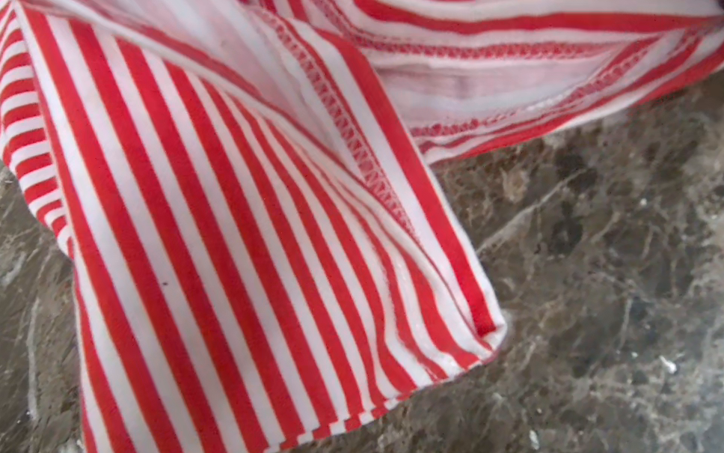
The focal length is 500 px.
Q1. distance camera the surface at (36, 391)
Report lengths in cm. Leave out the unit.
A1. 20

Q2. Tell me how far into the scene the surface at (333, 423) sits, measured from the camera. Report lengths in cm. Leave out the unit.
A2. 13

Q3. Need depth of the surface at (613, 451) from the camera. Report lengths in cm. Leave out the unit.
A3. 11

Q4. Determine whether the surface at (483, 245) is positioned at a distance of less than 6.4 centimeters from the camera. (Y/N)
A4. N

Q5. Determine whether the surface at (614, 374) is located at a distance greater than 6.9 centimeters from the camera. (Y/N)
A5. Y

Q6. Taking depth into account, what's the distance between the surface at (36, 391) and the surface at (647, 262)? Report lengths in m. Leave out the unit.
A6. 0.21

